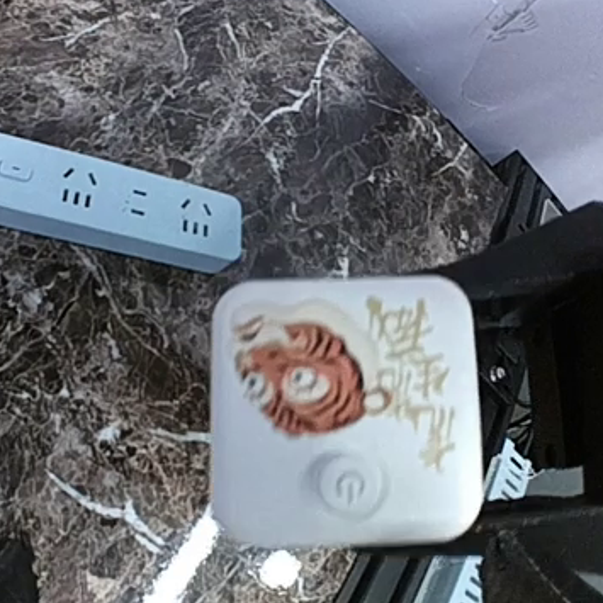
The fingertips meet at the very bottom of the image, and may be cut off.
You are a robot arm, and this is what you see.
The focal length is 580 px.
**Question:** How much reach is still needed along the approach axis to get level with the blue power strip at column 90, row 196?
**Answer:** 230 millimeters more.

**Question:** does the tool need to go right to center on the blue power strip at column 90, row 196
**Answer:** No.

